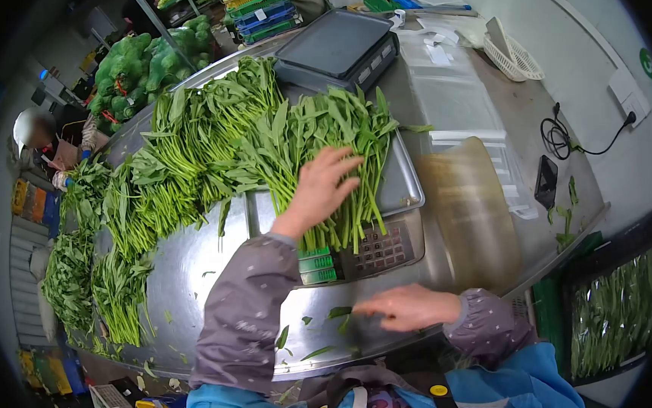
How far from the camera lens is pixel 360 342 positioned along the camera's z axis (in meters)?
0.430

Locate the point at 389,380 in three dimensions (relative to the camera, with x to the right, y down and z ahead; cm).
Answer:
(8.1, 22.5, 22.6)

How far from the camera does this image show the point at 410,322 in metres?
0.273

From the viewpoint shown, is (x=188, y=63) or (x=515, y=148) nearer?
(x=515, y=148)

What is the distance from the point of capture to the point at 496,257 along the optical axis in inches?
16.11

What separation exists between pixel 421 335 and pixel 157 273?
764 millimetres

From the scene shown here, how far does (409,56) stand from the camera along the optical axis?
645mm

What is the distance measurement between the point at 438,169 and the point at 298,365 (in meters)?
0.585

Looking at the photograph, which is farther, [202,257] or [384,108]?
[202,257]

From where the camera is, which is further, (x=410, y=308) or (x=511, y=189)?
(x=511, y=189)

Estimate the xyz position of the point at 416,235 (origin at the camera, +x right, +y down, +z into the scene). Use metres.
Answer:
(0.183, 0.065, 0.443)

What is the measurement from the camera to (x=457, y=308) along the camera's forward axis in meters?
0.252

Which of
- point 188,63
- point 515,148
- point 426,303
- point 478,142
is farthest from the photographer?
point 188,63

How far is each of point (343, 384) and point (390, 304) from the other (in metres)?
0.135

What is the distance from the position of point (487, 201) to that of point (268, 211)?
1.577 feet

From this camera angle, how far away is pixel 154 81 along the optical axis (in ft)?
3.919

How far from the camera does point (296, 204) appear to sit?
1.040 ft

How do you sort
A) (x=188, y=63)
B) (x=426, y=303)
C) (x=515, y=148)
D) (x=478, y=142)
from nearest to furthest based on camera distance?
(x=426, y=303) < (x=478, y=142) < (x=515, y=148) < (x=188, y=63)

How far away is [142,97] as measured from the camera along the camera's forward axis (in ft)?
4.094

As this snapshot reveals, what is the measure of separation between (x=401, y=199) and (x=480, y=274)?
277mm

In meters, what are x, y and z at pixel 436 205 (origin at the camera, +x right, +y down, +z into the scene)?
(0.266, 0.003, 0.518)

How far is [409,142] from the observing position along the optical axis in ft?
1.903

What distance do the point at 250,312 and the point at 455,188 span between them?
50.0 centimetres
